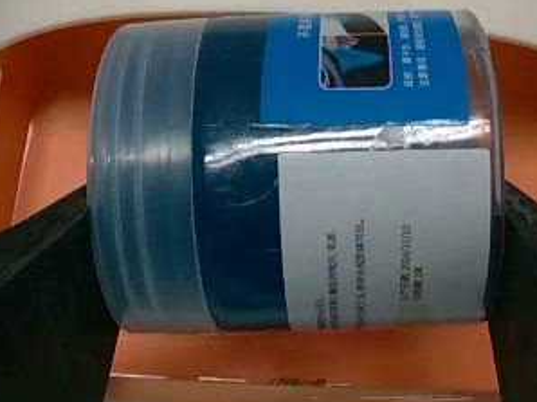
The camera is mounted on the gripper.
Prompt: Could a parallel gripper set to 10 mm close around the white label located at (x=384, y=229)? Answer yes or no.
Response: no

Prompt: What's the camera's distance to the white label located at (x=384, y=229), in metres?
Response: Its depth is about 0.109 m.

